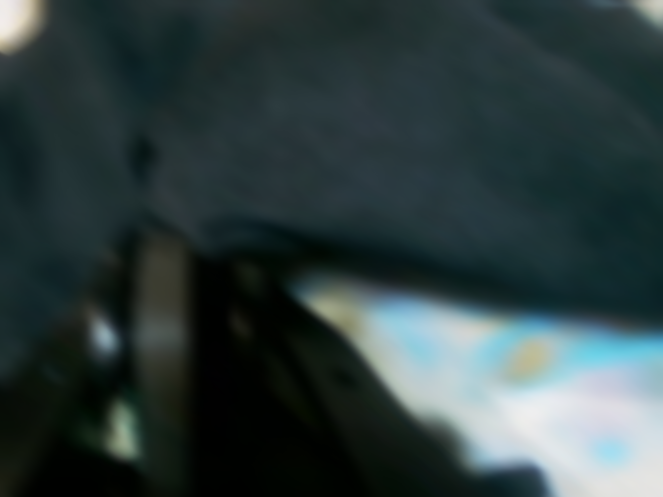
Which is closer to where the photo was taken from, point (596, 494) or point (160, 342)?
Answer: Point (160, 342), I think.
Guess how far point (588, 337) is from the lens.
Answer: Its depth is about 155 mm.
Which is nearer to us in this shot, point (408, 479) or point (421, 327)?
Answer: Point (408, 479).
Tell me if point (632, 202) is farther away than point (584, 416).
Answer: No
